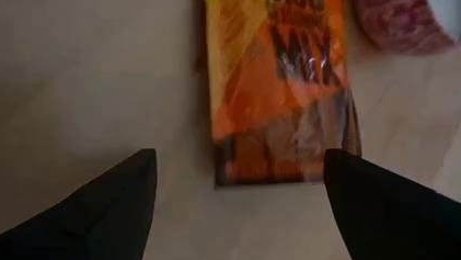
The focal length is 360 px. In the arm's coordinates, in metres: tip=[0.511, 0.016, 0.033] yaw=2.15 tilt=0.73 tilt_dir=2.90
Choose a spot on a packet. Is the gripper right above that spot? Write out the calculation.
Packet: at (280, 100)
Where the gripper would land: (197, 163)
Gap right in the picture ~ 0.026 m
Gap up in the picture ~ 0.023 m
Picture right, in the arm's axes = (cos(yaw), sin(yaw)) = (cos(2.15), sin(2.15)) = (-0.547, 0.837)
Picture up, in the arm's axes = (-sin(yaw), cos(yaw)) = (-0.837, -0.547)
Move = gap right * picture right + gap up * picture up = 0.026 * (-0.547, 0.837) + 0.023 * (-0.837, -0.547) = (-0.033, 0.009) m
New position = tip + move = (0.511, 0.016) + (-0.033, 0.009) = (0.478, 0.025) m
Distance to move = sqrt((-0.033)**2 + 0.009**2) = 0.034 m
Lined up (within 0.02 m)? 0.034 >= 0.02, so no
